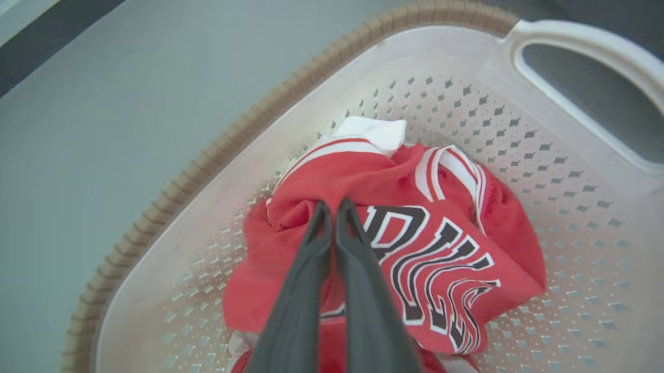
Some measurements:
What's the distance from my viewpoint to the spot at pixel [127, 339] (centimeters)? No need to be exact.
12 centimeters

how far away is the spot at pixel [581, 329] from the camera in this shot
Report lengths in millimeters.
147 millimeters

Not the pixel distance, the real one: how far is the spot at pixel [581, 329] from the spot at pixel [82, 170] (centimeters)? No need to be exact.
47 centimeters

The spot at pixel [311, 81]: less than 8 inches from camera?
Yes

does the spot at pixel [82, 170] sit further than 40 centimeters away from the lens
No

